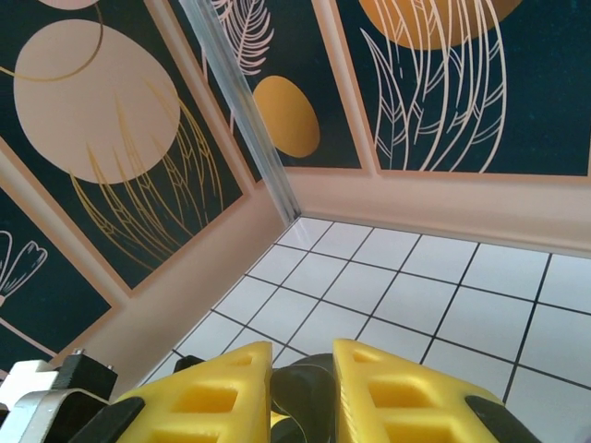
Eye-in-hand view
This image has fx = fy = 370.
Question: Let me know the depth of the surface at <191, 26>.
Answer: 26.9 in

Question: Between the surface at <255, 336> and the surface at <221, 183>, which is nearer the lens?
Answer: the surface at <255, 336>

Question: The surface at <383, 55> vs the surface at <203, 276>, which is nearer the lens?
Answer: the surface at <383, 55>

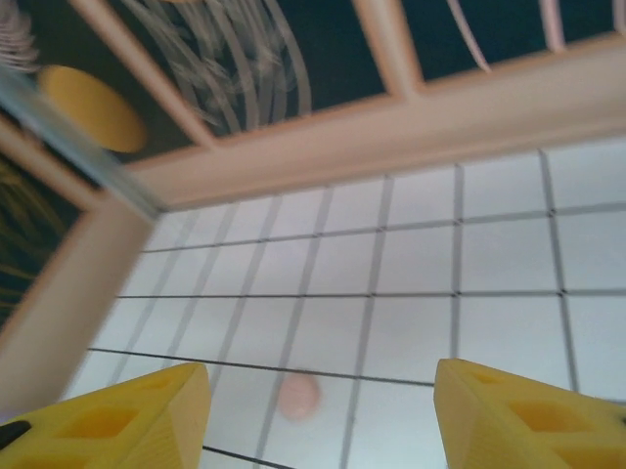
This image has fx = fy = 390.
Question: Let me know the depth of the surface at <513, 153>.
Answer: 19.6 in

Question: Between the surface at <84, 86> and the surface at <219, 184>, which is nearer the lens?
Answer: the surface at <84, 86>

Question: The surface at <374, 23> vs the surface at <278, 182>, which is nearer the lens?
Answer: the surface at <374, 23>

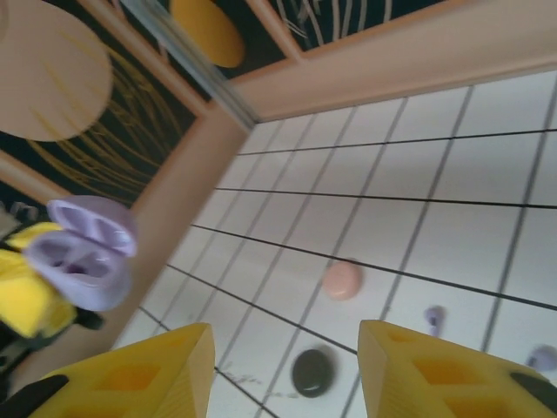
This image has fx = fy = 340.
Question: Let me know the depth of the surface at <496, 302>.
Answer: 12.3 in

Question: Between the surface at <531, 17> and the surface at <251, 221>, which is nearer the lens?
Answer: the surface at <531, 17>

Question: The surface at <165, 204> vs the surface at <191, 391>, which is nearer the lens?
Answer: the surface at <191, 391>

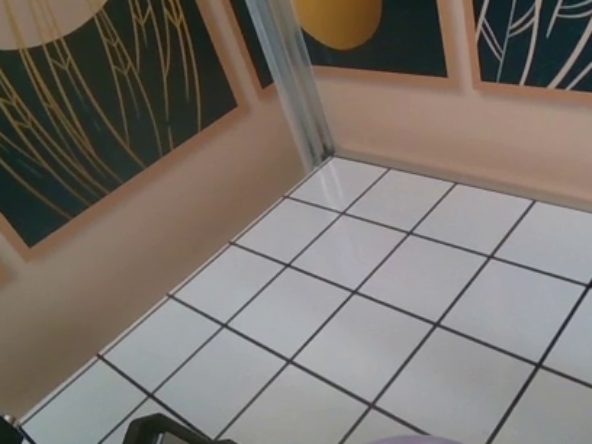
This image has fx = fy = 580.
Question: Let me know the depth of the surface at <209, 84>.
Answer: 29.0 in

Question: Between the surface at <447, 293> and the surface at <161, 241>, which is nearer the lens?
Answer: the surface at <447, 293>

Question: The surface at <248, 35> vs the surface at <28, 306>, which is nearer the lens?
Answer: the surface at <28, 306>

